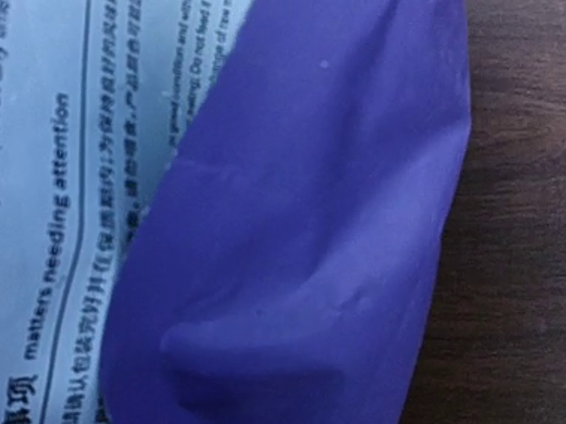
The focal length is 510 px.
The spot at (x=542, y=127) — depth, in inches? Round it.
5
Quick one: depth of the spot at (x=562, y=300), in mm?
117
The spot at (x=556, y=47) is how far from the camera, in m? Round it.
0.12
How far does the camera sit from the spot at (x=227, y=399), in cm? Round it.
9
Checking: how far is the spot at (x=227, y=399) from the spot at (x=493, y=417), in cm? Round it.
7
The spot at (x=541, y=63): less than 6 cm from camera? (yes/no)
no
